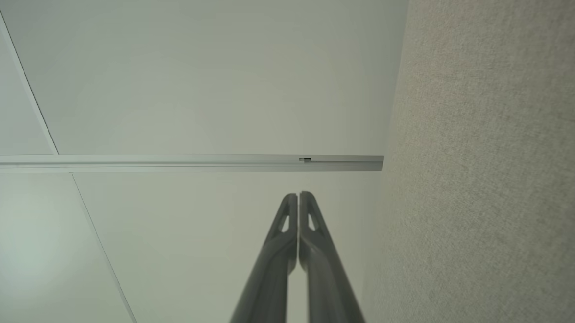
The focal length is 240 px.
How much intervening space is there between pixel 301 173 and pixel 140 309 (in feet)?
2.893

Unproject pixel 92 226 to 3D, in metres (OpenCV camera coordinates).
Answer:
(-0.667, 0.222, 0.814)

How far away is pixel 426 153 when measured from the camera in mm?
255

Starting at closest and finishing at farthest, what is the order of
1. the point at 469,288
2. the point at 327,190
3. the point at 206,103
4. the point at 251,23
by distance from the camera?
1. the point at 469,288
2. the point at 251,23
3. the point at 206,103
4. the point at 327,190

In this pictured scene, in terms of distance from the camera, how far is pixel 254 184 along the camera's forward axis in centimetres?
74.7

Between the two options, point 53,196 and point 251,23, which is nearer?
point 251,23

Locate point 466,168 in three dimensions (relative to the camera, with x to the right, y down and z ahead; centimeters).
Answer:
(14.5, 0.5, 18.9)

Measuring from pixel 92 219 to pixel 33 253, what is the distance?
1.074 feet

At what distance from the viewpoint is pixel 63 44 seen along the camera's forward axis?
2.078 ft

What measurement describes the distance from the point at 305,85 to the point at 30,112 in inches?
31.44

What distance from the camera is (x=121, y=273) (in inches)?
34.66

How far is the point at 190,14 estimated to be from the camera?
1.959 feet

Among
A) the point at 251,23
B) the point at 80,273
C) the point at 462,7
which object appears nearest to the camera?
the point at 462,7

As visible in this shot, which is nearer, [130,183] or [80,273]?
[130,183]

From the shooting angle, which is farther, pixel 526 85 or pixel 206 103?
pixel 206 103

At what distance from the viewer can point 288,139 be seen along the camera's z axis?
695mm

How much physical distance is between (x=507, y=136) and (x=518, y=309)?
11.0 cm

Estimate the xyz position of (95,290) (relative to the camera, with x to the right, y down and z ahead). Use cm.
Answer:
(-75.8, 50.7, 91.1)

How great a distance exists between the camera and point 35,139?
2.378 feet

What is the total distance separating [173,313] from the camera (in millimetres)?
943

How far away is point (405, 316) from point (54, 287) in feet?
4.227

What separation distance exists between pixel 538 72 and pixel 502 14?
6.0 cm

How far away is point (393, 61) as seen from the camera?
0.609 meters
